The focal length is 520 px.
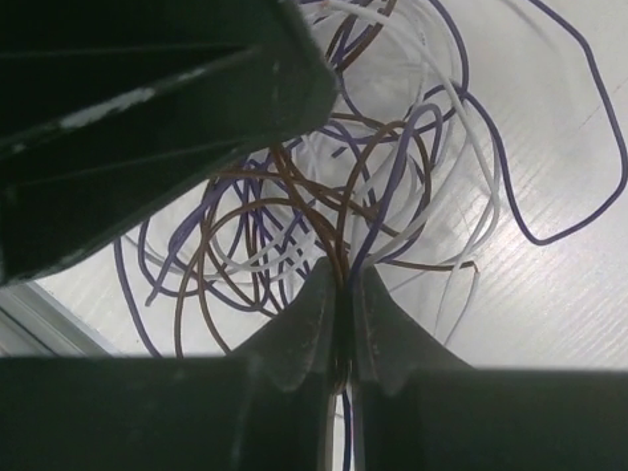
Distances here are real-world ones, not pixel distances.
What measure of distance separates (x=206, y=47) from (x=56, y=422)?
6.6cm

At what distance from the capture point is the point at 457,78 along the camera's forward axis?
0.632 feet

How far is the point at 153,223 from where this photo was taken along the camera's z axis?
0.22 meters

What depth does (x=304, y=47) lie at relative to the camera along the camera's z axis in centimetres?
10.4

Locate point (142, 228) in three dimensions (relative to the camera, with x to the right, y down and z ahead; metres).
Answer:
(-0.070, -0.003, 0.221)

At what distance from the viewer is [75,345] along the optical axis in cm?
23.8

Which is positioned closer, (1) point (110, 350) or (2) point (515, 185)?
(2) point (515, 185)

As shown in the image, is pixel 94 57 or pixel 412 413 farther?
pixel 94 57

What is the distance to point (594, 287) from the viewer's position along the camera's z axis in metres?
0.20

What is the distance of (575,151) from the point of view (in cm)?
19.2

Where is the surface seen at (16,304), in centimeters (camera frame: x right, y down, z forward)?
(-13.0, 3.0, 23.7)

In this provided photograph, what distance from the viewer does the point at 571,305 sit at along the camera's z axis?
0.667ft

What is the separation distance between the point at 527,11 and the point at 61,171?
6.92 inches

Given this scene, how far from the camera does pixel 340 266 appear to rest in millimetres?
142

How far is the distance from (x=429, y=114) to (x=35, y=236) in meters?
0.15

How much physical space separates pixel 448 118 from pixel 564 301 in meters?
0.09

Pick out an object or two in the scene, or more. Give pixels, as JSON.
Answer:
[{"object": "cables", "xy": [379, 158]}]

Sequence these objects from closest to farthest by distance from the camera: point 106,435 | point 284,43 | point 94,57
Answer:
point 106,435 < point 94,57 < point 284,43
